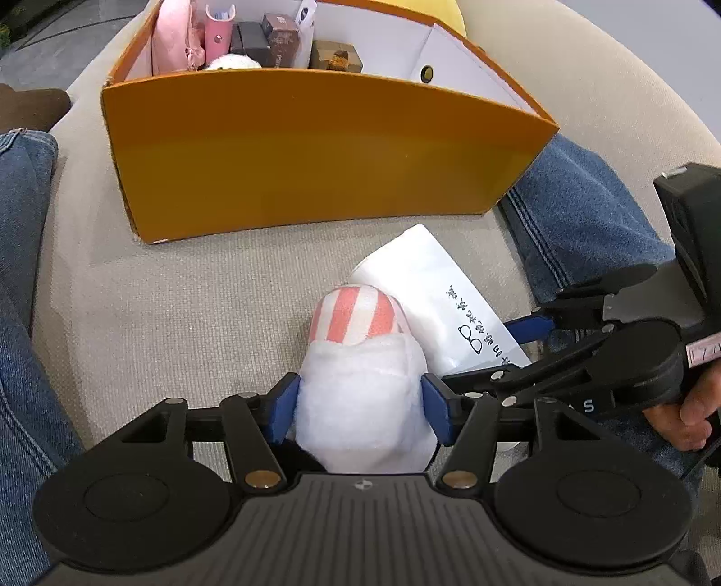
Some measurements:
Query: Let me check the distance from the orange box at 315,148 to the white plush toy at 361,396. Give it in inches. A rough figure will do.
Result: 5
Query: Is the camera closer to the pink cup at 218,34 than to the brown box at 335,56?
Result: yes
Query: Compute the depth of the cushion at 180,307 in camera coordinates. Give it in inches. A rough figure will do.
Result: 7
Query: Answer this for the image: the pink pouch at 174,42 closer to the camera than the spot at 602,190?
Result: yes
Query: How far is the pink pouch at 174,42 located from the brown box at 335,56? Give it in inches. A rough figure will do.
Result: 5
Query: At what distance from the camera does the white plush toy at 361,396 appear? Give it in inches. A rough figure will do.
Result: 5
